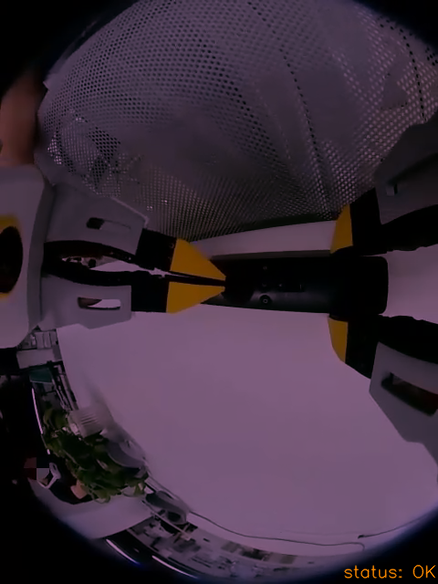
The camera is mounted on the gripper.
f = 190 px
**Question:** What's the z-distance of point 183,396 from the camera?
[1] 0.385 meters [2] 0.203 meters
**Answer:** [2]

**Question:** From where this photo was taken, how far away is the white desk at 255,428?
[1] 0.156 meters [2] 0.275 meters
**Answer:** [1]

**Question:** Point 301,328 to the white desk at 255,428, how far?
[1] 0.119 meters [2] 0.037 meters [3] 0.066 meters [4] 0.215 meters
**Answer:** [1]

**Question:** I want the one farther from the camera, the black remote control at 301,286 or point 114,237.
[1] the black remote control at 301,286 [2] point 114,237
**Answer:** [1]

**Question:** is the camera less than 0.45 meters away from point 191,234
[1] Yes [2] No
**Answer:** [1]

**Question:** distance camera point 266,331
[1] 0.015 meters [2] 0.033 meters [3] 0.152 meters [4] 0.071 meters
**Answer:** [3]

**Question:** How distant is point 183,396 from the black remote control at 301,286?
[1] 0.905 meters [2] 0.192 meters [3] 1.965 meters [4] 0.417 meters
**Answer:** [2]

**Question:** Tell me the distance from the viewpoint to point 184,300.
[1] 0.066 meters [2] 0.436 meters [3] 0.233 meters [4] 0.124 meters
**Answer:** [4]

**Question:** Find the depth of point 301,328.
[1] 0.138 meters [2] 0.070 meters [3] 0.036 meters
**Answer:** [1]

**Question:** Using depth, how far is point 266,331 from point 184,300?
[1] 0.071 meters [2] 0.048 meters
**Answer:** [1]

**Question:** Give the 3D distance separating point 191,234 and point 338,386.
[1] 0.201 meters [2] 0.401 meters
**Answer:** [1]

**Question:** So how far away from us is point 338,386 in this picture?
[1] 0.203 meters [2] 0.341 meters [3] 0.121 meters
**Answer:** [3]

